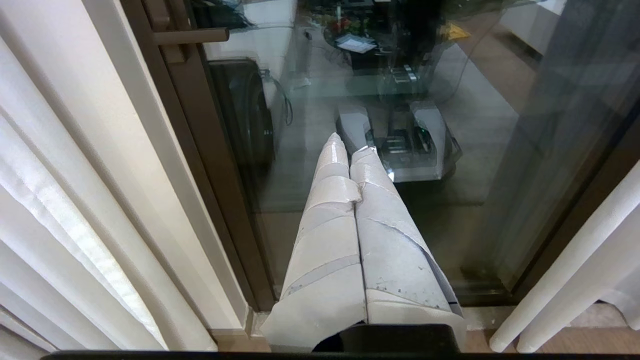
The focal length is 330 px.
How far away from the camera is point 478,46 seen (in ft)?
1.783

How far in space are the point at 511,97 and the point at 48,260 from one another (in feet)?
2.777

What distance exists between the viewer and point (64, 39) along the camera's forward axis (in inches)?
15.68

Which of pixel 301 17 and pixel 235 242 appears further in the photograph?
pixel 235 242

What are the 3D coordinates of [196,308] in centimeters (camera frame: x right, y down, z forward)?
(-34.9, 34.7, 90.3)

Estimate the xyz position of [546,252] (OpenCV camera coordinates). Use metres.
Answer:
(0.643, 0.190, 0.905)

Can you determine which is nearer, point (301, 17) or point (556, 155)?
point (301, 17)

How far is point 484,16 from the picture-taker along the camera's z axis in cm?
50.9

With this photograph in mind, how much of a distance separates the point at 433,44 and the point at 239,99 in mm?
353

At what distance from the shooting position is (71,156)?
1.499ft

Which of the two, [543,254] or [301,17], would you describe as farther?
[543,254]

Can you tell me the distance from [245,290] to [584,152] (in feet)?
3.171

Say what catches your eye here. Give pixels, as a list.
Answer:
- door (450,150)

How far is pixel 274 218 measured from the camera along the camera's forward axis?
83.7 centimetres

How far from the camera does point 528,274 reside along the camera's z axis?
0.983 m

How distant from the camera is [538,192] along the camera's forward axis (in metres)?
0.771

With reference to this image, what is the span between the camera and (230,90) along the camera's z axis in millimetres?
578

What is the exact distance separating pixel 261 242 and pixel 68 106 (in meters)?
0.550
